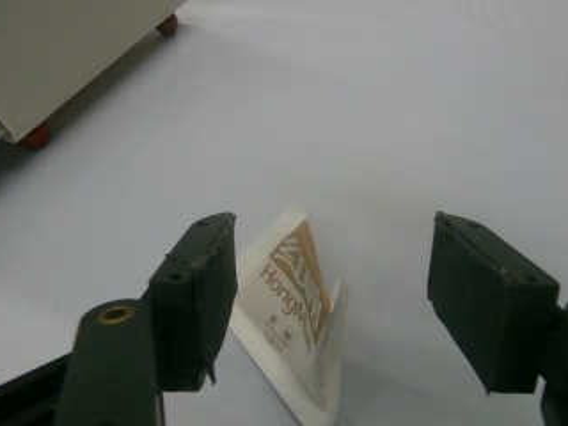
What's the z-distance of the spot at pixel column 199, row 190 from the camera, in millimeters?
around 182mm

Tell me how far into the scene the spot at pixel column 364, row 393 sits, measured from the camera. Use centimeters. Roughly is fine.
around 12cm

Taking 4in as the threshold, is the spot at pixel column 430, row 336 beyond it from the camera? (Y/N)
Y

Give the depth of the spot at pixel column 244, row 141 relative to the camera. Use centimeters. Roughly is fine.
around 20cm

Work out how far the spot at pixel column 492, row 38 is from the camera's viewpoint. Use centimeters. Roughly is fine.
around 23cm

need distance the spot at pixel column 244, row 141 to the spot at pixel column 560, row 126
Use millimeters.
around 158mm

